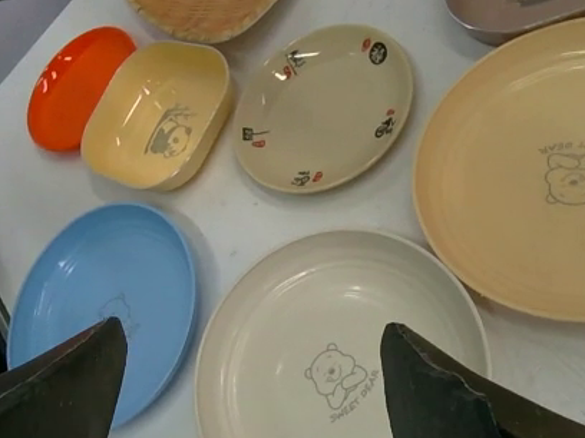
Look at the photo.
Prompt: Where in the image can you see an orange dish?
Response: x=78, y=85

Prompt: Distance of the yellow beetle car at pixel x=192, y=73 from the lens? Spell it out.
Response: Not in frame

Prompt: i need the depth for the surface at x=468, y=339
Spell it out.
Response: Thirty-three centimetres

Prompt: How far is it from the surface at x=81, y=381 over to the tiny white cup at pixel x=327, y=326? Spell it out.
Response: Not in frame

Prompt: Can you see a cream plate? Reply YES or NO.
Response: YES

